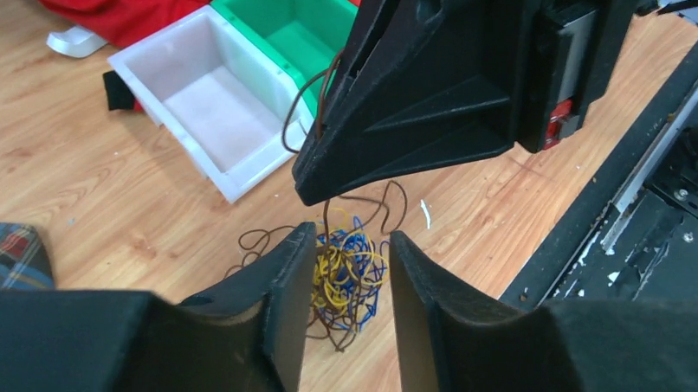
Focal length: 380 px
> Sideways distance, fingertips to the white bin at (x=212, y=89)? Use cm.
17.4 cm left
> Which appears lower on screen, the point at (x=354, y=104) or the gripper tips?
the gripper tips
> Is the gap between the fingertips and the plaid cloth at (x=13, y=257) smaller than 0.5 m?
yes
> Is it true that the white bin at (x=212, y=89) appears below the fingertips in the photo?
no
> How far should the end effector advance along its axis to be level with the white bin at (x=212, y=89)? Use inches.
around 11.6 in
